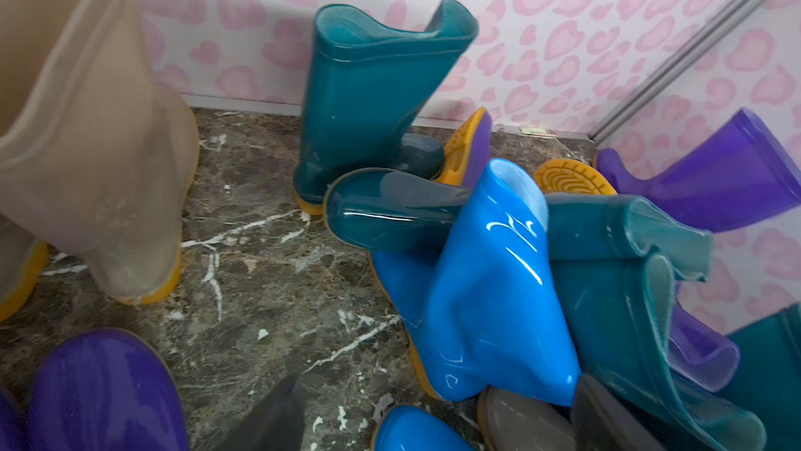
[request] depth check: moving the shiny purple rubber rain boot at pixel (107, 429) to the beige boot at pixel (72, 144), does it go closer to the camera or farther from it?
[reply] Closer.
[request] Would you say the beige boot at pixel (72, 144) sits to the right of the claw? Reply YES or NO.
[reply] NO.
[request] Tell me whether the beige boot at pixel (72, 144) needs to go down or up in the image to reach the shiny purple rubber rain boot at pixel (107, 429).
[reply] Down.
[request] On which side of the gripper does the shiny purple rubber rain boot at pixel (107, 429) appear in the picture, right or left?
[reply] Left.
